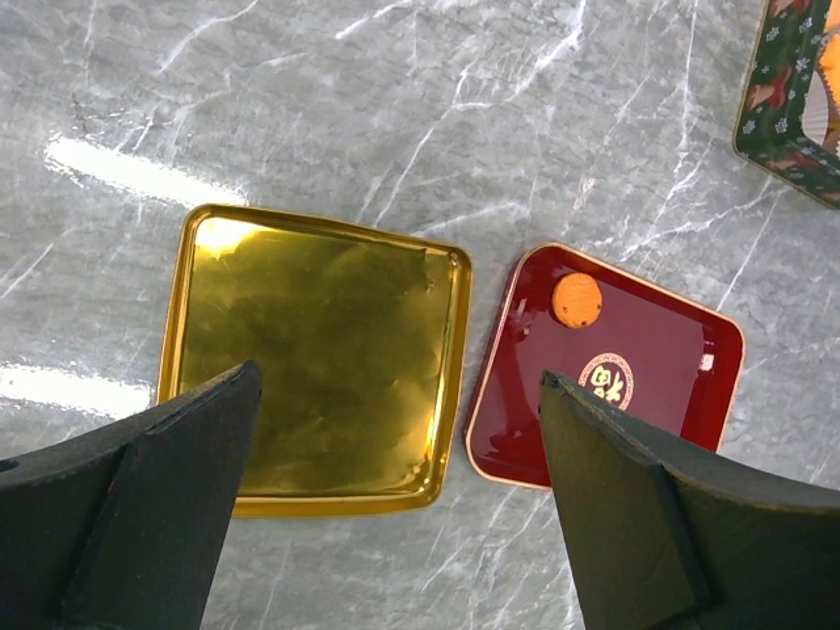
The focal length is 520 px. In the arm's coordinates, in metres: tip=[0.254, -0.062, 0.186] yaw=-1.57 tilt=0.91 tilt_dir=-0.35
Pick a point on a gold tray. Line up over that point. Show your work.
Gold tray: pixel (348, 314)
Spot straight below the gripper: (293, 335)
Gap right in the picture ~ 0.034 m
Gap up in the picture ~ 0.012 m
Picture right, in the arm's axes = (cos(yaw), sin(yaw)) = (cos(-1.57), sin(-1.57)) = (0.001, -1.000)
Picture up, in the arm's axes = (-sin(yaw), cos(yaw)) = (1.000, 0.001)
Move = gap right * picture right + gap up * picture up = 0.034 * (0.001, -1.000) + 0.012 * (1.000, 0.001) = (0.012, -0.034) m
Goal = tip + move = (0.254, -0.062) + (0.012, -0.034) = (0.266, -0.096) m
Distance to move = sqrt(0.012**2 + (-0.034)**2) = 0.036 m
Lined up before moving (within 0.02 m)? 0.036 >= 0.02, so no
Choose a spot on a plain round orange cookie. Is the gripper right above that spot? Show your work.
Plain round orange cookie: pixel (575, 301)
Spot straight below the gripper: (293, 335)
Gap right in the picture ~ 0.201 m
Gap up in the picture ~ 0.022 m
Picture right, in the arm's axes = (cos(yaw), sin(yaw)) = (cos(-1.57), sin(-1.57)) = (0.001, -1.000)
Picture up, in the arm's axes = (-sin(yaw), cos(yaw)) = (1.000, 0.001)
Move = gap right * picture right + gap up * picture up = 0.201 * (0.001, -1.000) + 0.022 * (1.000, 0.001) = (0.022, -0.201) m
Goal = tip + move = (0.254, -0.062) + (0.022, -0.201) = (0.276, -0.263) m
Distance to move = sqrt(0.022**2 + (-0.201)**2) = 0.202 m
Lined up (within 0.02 m)? 0.202 >= 0.02, so no
